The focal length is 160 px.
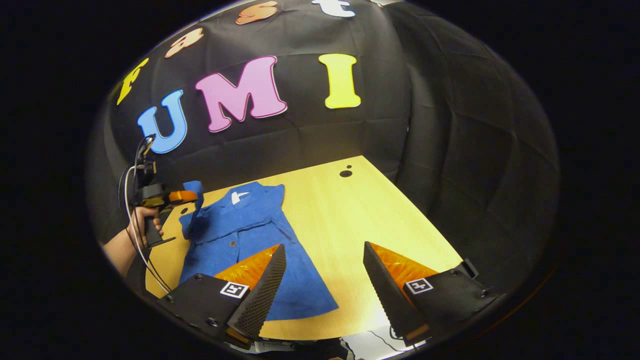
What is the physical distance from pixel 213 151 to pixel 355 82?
72.4 centimetres

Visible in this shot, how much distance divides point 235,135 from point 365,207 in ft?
1.970

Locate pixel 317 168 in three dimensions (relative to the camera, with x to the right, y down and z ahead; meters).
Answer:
(-0.014, -0.085, 0.755)

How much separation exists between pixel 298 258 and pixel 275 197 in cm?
29.9

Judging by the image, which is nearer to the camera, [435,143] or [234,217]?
[234,217]

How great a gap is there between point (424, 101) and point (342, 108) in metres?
0.445

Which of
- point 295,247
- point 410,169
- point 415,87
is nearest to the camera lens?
point 295,247

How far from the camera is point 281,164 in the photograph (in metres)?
0.732

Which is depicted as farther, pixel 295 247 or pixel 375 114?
pixel 375 114

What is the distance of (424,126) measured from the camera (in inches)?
26.02

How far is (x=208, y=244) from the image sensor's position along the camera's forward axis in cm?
39.3

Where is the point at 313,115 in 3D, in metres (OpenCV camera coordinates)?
(-0.029, -0.326, 0.617)

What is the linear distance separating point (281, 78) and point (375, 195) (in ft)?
1.998

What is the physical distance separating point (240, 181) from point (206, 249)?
442 mm

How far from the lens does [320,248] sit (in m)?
0.364

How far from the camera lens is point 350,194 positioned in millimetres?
538

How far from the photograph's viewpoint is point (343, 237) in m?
0.381

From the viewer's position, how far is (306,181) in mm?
663

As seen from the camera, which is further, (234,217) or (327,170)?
(327,170)

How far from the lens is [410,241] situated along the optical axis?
12.71 inches

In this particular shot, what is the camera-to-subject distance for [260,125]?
1.921 feet

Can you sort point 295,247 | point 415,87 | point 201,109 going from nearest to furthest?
point 295,247 → point 201,109 → point 415,87

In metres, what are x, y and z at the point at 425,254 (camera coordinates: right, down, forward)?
(0.243, 0.185, 0.278)
